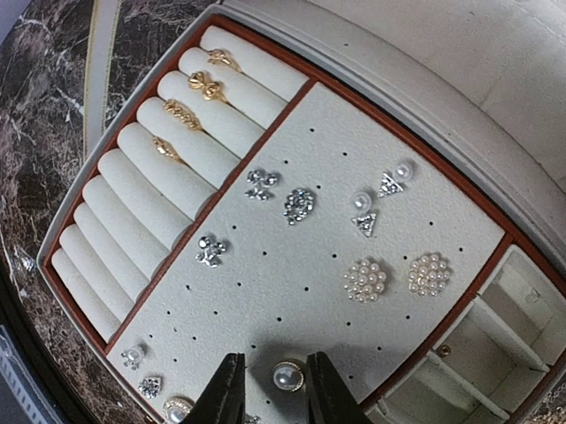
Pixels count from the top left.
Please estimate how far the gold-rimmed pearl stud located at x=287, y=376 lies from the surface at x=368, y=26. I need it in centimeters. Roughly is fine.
about 13 cm
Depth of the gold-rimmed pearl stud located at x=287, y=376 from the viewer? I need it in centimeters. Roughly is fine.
about 10 cm
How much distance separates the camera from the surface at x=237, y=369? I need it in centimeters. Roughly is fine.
about 9 cm
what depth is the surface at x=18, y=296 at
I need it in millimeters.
about 217 mm
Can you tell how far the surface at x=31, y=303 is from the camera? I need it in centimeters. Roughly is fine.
about 21 cm
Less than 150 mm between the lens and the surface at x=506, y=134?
yes
